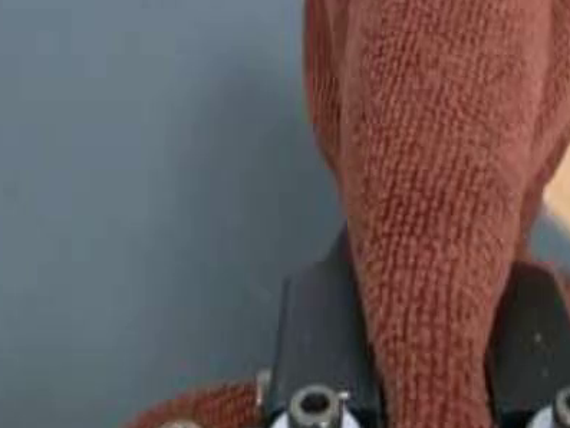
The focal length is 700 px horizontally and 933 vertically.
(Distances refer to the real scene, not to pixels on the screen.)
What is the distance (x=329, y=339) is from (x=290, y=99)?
0.257 meters

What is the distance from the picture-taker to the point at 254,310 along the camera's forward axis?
0.953ft

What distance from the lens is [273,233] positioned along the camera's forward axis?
0.312m

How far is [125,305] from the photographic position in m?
0.280

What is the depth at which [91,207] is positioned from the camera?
30.0cm

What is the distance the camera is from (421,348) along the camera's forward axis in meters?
0.096

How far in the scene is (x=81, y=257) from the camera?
0.943ft

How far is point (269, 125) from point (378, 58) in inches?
9.15

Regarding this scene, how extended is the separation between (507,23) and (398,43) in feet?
0.058

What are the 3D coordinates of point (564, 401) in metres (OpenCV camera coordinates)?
(0.037, 0.019, 0.089)

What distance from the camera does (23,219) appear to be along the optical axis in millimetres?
291

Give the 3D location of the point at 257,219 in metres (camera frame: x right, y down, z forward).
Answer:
(-0.011, 0.002, 0.315)

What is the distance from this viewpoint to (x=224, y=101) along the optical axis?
34.6 cm

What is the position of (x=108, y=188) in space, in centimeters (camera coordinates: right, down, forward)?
(-7.4, -0.8, 30.7)

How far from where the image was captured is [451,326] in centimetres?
9.6
